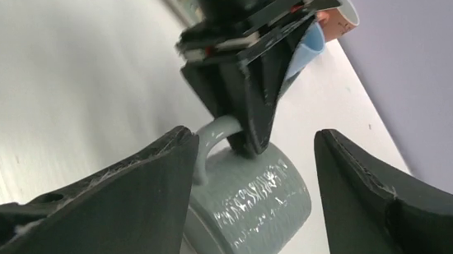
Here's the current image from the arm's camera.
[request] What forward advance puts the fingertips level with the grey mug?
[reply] Approx. 0.6 inches.
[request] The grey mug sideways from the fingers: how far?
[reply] 0.3 inches left.
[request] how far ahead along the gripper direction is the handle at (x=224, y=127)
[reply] Approx. 2.5 inches.
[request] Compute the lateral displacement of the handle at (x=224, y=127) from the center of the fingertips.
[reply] 1.0 inches left.
